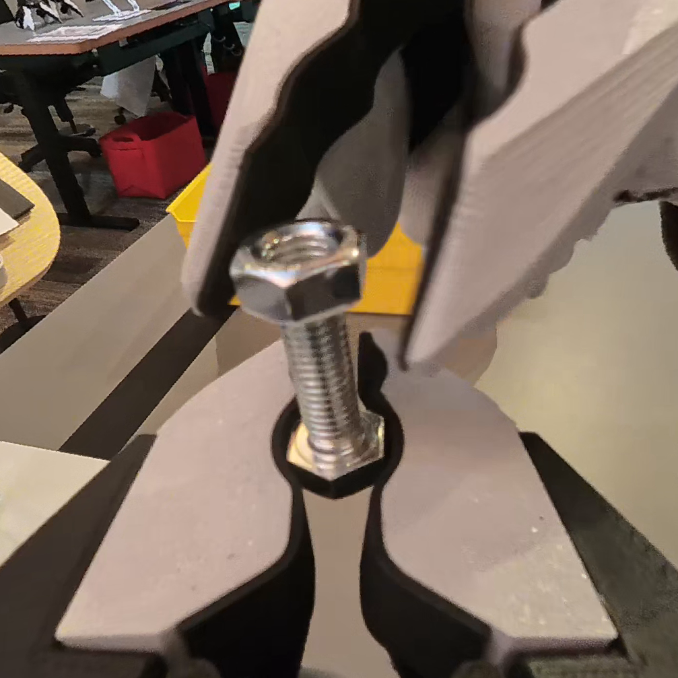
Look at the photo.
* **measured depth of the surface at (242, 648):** 6.5 cm
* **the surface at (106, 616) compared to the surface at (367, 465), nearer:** the surface at (106, 616)
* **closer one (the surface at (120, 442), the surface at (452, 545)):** the surface at (452, 545)
